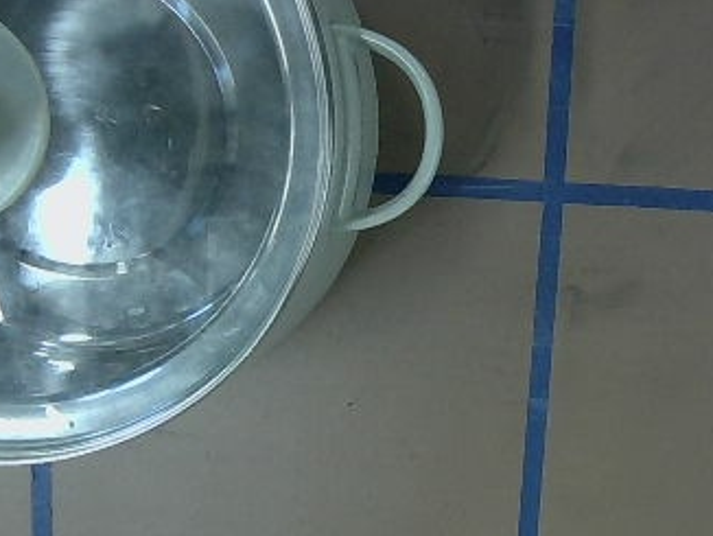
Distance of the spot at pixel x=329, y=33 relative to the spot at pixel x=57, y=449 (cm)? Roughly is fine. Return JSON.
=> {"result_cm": 17}
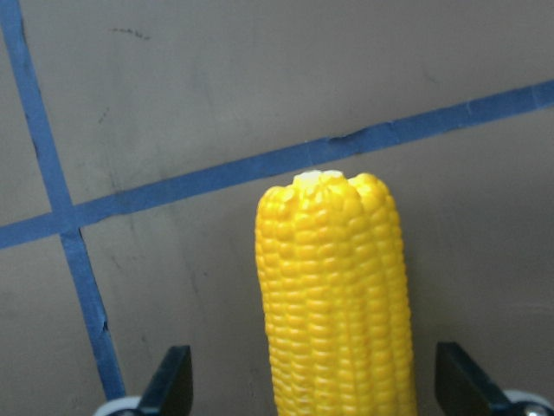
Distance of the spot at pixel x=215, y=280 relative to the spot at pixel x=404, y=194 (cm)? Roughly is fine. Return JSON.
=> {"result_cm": 9}
